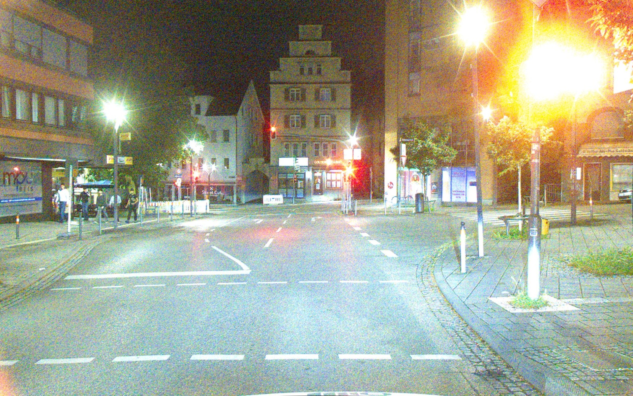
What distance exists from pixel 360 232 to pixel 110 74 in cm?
2210

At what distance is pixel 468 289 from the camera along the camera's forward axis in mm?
8235

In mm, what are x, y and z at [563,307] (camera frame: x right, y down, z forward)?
(3102, 1371, 6818)

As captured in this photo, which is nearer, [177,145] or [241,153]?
[177,145]

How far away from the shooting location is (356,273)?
33.2 ft

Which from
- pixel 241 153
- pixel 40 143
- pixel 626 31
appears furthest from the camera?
pixel 241 153

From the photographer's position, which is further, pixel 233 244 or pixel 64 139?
pixel 64 139

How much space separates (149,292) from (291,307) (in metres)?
2.62

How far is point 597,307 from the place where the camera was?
6.77 m

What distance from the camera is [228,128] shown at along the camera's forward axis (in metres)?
61.3

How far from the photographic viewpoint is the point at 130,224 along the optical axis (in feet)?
89.6

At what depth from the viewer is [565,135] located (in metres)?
33.8

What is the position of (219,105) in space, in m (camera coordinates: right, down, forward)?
(-12.04, -9.96, 62.44)

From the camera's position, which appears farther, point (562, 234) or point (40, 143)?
point (40, 143)

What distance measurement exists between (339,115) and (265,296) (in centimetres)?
5525

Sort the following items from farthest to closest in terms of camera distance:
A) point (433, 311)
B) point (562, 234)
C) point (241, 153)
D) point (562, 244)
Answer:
point (241, 153) → point (562, 234) → point (562, 244) → point (433, 311)

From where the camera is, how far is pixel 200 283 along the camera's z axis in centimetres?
914

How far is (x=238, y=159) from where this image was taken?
2430 inches

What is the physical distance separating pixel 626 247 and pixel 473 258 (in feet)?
11.8

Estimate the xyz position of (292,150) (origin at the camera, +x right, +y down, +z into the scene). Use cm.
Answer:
(-339, -490, 6276)

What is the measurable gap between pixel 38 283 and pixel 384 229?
13589mm

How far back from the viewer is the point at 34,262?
12431 mm

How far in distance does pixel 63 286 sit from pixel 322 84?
54.5 metres
